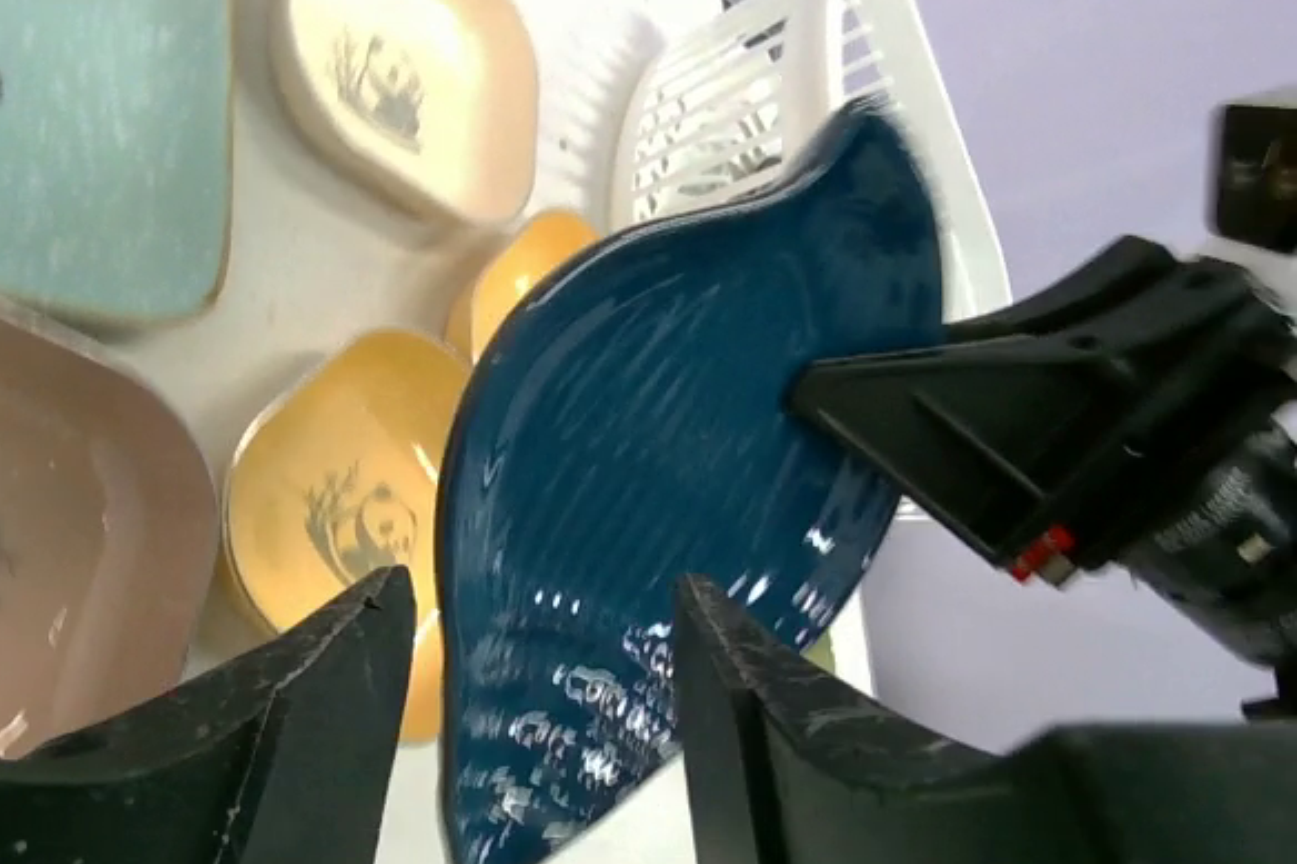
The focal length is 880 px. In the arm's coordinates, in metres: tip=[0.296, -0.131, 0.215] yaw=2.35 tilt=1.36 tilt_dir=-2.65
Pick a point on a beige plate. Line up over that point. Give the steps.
Beige plate: at (400, 49)
Spot straight below the gripper: (55, 669)
Gap right in the image ≈ 0.092 m
Gap up in the image ≈ 0.301 m
Image right, in the arm's axes = (cos(yaw), sin(yaw)) = (cos(2.35), sin(2.35)) = (-0.703, 0.711)
Image up, in the arm's axes = (-sin(yaw), cos(yaw)) = (-0.711, -0.703)
Move = gap right × image right + gap up × image up = 0.092 × (-0.703, 0.711) + 0.301 × (-0.711, -0.703) = (-0.279, -0.146) m
Target = tip + move = (0.296, -0.131) + (-0.279, -0.146) = (0.017, -0.277) m
Length of the move = √((-0.279)² + (-0.146)²) = 0.315 m
Lined up before moving (within 0.02 m)? 0.315 ≥ 0.02, so no
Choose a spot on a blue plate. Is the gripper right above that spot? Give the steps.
Blue plate: at (627, 456)
Spot straight below the gripper: (55, 669)
Gap right in the image ≈ 0.054 m
Gap up in the image ≈ 0.045 m
Image right, in the arm's axes = (cos(yaw), sin(yaw)) = (cos(2.35), sin(2.35)) = (-0.703, 0.711)
Image up, in the arm's axes = (-sin(yaw), cos(yaw)) = (-0.711, -0.703)
Move = gap right × image right + gap up × image up = 0.054 × (-0.703, 0.711) + 0.045 × (-0.711, -0.703) = (-0.070, 0.007) m
Target = tip + move = (0.296, -0.131) + (-0.070, 0.007) = (0.226, -0.124) m
Length of the move = √((-0.070)² + 0.007²) = 0.070 m
Lined up (within 0.02 m)? 0.070 ≥ 0.02, so no
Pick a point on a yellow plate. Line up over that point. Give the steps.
Yellow plate: at (332, 483)
Spot straight below the gripper: (55, 669)
Gap right in the image ≈ 0.089 m
Gap up in the image ≈ 0.083 m
Image right, in the arm's axes = (cos(yaw), sin(yaw)) = (cos(2.35), sin(2.35)) = (-0.703, 0.711)
Image up, in the arm's axes = (-sin(yaw), cos(yaw)) = (-0.711, -0.703)
Move = gap right × image right + gap up × image up = 0.089 × (-0.703, 0.711) + 0.083 × (-0.711, -0.703) = (-0.122, 0.005) m
Target = tip + move = (0.296, -0.131) + (-0.122, 0.005) = (0.174, -0.126) m
Length of the move = √((-0.122)² + 0.005²) = 0.122 m
Lined up before moving (within 0.02 m)? 0.122 ≥ 0.02, so no
